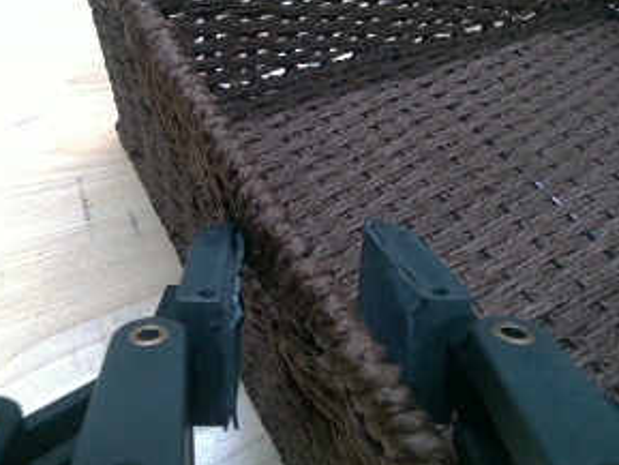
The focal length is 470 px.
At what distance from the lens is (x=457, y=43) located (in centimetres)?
32.1

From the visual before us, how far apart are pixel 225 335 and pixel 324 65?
0.777 feet

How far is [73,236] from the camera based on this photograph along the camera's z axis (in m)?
0.212

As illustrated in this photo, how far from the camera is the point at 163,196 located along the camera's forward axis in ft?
0.640

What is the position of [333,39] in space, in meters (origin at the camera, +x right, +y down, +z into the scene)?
(0.013, -0.111, 0.271)

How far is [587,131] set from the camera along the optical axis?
0.289 meters

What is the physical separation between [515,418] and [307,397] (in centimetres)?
4.6

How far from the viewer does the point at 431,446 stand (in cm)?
6.5

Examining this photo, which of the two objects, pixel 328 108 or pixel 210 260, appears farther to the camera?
pixel 328 108

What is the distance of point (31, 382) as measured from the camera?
172mm

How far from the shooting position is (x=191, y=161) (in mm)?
129

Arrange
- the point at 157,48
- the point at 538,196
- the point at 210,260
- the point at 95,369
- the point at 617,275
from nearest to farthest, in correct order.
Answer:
1. the point at 210,260
2. the point at 157,48
3. the point at 95,369
4. the point at 617,275
5. the point at 538,196

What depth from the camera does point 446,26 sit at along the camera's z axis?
0.311 metres

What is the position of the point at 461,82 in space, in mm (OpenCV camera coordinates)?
(92, -92, 298)

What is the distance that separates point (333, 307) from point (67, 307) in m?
0.159

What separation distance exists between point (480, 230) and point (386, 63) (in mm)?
128

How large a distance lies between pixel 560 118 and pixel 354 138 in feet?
0.423

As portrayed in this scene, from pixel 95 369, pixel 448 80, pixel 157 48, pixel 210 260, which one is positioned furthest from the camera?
pixel 448 80

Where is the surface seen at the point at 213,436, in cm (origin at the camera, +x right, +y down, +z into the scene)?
(-3.7, 7.8, 17.4)

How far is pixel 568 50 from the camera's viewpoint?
334mm

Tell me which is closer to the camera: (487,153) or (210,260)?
(210,260)

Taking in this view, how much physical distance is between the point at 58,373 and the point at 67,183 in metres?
0.102

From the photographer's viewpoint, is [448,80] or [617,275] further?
[448,80]
